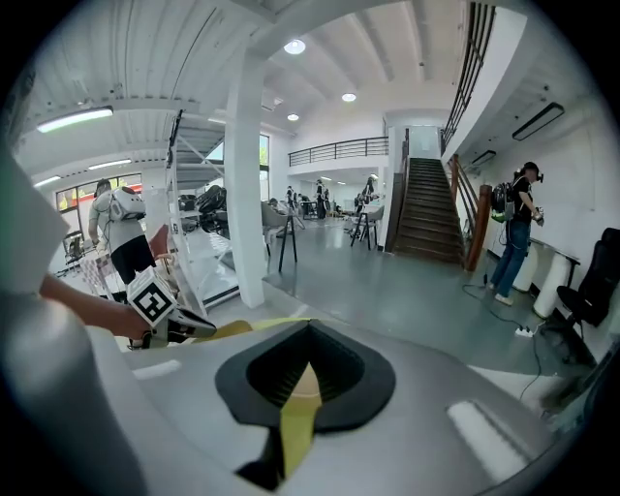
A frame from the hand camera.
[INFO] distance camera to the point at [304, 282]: 1.473 m
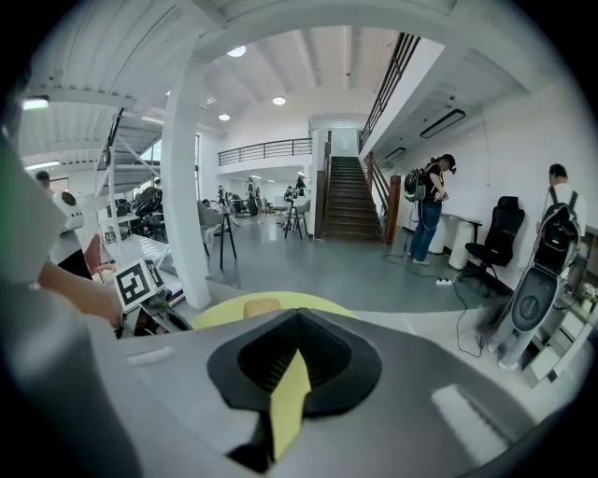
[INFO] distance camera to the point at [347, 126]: 5.943 m
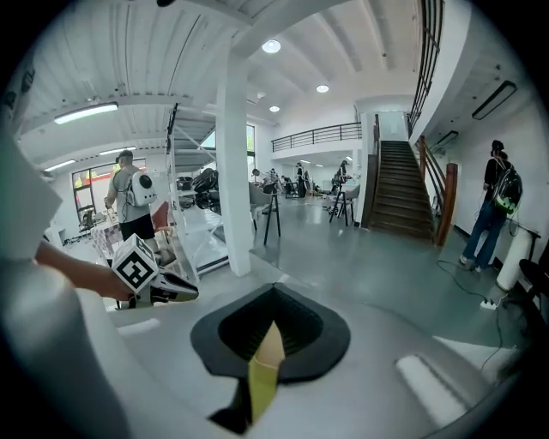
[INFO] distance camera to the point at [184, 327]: 0.773 m
